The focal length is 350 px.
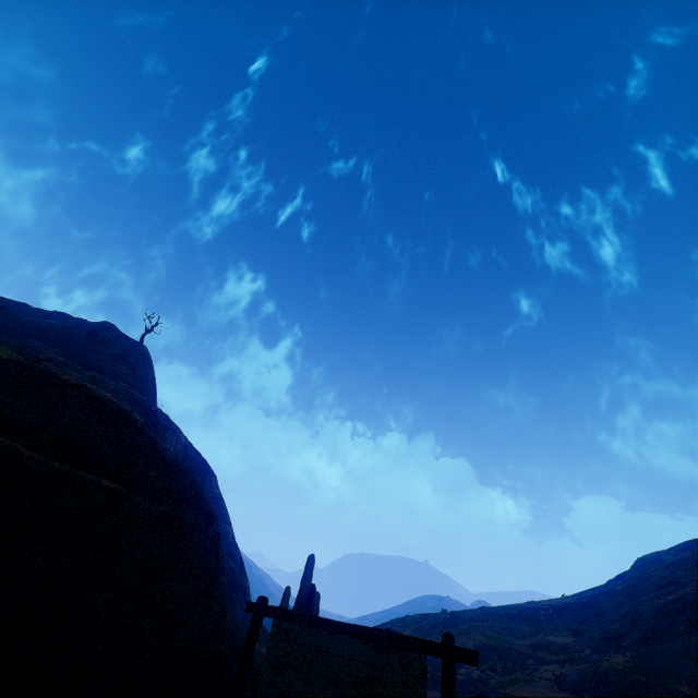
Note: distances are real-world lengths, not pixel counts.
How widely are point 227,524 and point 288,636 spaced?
28.5 meters

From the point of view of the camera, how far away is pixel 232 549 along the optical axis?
28.3 meters

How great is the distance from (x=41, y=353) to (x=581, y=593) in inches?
2234

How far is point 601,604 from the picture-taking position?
30594mm

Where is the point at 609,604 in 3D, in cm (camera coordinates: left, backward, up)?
(-2223, -2983, -2186)

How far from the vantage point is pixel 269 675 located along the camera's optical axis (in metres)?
4.88

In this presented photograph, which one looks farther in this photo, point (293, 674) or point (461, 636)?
point (461, 636)

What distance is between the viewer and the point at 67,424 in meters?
10.1

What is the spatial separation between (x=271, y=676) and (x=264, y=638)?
2305cm

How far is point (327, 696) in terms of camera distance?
176 inches

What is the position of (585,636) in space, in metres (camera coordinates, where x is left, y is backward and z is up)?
(-16.64, -24.59, -20.25)

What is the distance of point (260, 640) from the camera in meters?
22.4

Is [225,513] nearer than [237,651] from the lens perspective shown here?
No

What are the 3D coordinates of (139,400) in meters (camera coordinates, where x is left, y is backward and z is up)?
(12.99, -21.59, -3.21)

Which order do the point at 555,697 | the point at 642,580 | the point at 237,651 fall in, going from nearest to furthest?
1. the point at 237,651
2. the point at 555,697
3. the point at 642,580

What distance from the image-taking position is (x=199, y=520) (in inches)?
427

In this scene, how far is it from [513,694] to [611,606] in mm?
18555

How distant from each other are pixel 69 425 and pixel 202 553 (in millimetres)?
5375

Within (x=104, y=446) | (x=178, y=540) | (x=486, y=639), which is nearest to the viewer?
(x=178, y=540)

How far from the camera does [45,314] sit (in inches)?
1276

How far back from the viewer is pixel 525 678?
1916 cm

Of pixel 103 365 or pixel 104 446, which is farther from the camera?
pixel 103 365

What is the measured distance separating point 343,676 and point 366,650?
1.40ft
